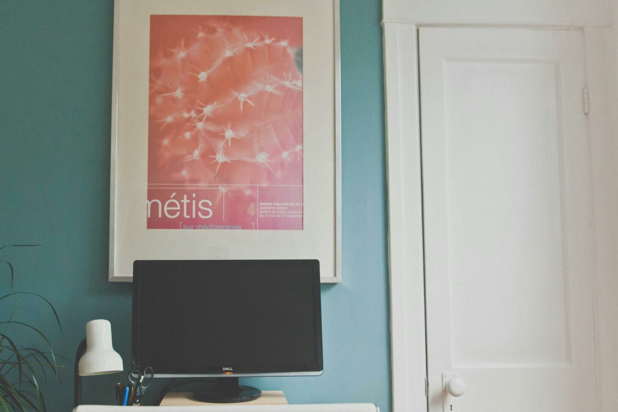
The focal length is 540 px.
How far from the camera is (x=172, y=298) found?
1704mm

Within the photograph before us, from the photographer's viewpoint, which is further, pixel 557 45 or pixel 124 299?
pixel 557 45

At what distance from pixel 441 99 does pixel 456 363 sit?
39.0 inches

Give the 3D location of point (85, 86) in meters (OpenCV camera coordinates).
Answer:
(-0.83, -0.44, 1.99)

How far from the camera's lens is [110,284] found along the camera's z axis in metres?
1.89

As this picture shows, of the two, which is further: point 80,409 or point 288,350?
point 288,350

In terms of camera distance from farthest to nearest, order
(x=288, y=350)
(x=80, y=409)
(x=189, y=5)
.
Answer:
(x=189, y=5) → (x=288, y=350) → (x=80, y=409)

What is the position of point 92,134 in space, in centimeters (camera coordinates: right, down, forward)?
(-80, -26, 197)

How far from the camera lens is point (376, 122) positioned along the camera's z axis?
212 cm

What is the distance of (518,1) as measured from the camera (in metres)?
2.24

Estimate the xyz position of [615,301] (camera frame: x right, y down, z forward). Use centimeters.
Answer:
(113, 36, 211)

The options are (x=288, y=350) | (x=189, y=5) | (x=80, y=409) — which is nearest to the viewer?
(x=80, y=409)

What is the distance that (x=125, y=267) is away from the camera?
6.14ft

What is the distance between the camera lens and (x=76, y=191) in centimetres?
193

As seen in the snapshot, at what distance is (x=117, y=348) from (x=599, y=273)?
5.89ft

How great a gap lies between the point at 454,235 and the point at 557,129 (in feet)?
1.88

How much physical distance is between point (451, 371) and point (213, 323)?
2.97 ft

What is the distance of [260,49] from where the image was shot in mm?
2075

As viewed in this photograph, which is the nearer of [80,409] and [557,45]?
[80,409]

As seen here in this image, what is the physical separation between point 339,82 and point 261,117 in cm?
32

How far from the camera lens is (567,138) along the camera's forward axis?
2.19 metres

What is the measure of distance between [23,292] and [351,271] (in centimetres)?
120

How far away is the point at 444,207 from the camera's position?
2.09m
